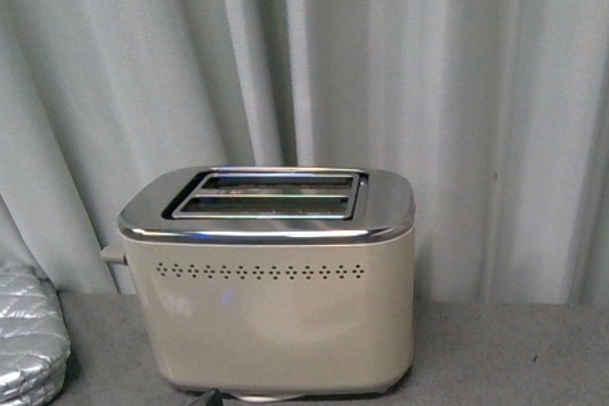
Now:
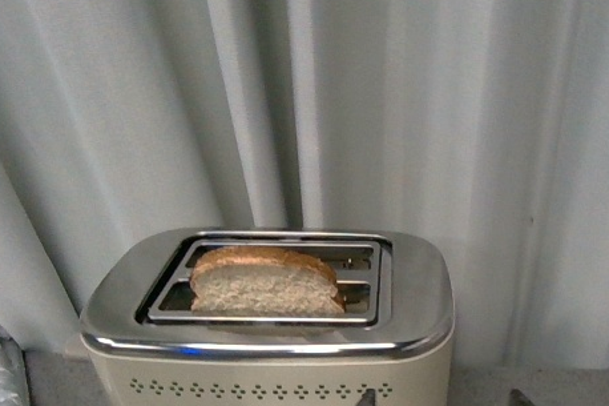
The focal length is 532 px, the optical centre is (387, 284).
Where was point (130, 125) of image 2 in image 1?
[157, 82]
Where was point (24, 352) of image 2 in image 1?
[58, 291]
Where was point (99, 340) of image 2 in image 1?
[133, 230]
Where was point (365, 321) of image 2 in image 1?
[342, 217]
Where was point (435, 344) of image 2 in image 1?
[398, 233]
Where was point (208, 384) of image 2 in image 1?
[218, 265]
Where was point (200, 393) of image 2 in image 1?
[211, 274]
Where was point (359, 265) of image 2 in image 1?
[342, 188]
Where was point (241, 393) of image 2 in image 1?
[244, 273]
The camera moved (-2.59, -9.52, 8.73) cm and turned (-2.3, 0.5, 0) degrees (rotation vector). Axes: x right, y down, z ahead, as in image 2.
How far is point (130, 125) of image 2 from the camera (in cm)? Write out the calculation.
Same point in image 1: (157, 82)
Lens distortion: small
Corrected for the turn = (157, 82) rotated by (2.3, -0.5, 0) degrees = (148, 56)
Shift in y = 56 - 125 = -69 px
Pixels from centre = 56 - 284 = -228 px
Depth = (focal length * move down - pixels from centre * move ahead) / shift = (532 * (-9.52) - (-228) * 8.73) / (-69) = (-5064.64 - (-1990.44)) / (-69) = -3074.2 / (-69) = 44.6 cm
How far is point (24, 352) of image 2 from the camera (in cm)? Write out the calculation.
Same point in image 1: (58, 291)
Lens distortion: small
Corrected for the turn = (58, 291) rotated by (2.3, -0.5, 0) degrees = (51, 270)
Shift in y = 270 - 352 = -82 px
Pixels from centre = 270 - 284 = -14 px
Depth = (focal length * move down - pixels from centre * move ahead) / shift = (532 * (-9.52) - (-14) * 8.73) / (-82) = (-5064.64 - (-122.22)) / (-82) = -4942.42 / (-82) = 60.3 cm
